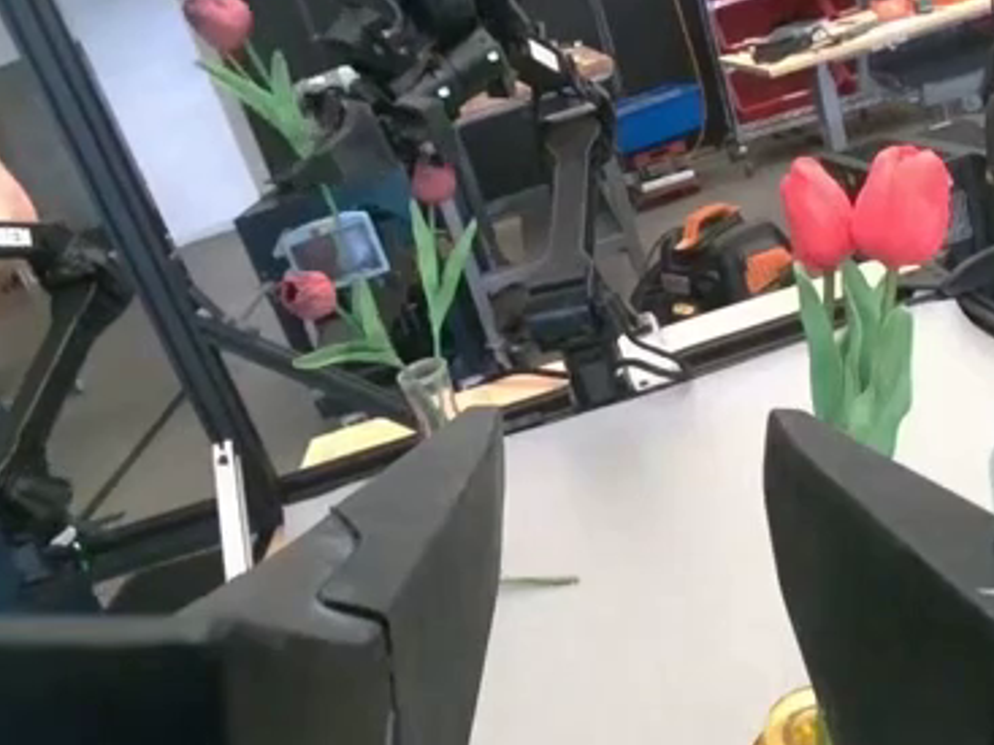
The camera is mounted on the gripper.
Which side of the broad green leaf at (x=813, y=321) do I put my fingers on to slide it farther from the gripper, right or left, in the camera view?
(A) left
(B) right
(A) left

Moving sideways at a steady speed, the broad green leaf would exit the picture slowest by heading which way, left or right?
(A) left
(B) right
(A) left

